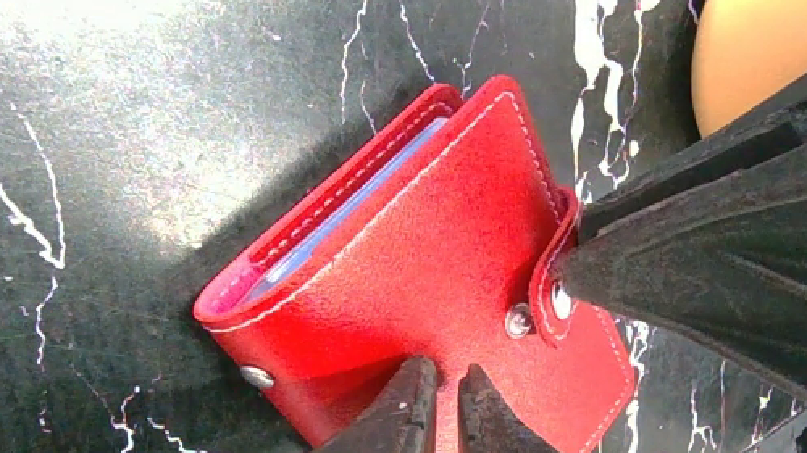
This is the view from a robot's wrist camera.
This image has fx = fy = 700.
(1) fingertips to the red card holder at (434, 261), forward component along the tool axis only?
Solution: 1.4 centimetres
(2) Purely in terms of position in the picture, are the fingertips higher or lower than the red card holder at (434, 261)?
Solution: Lower
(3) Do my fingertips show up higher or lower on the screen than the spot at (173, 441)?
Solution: Higher
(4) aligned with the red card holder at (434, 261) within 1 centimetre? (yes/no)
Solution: No
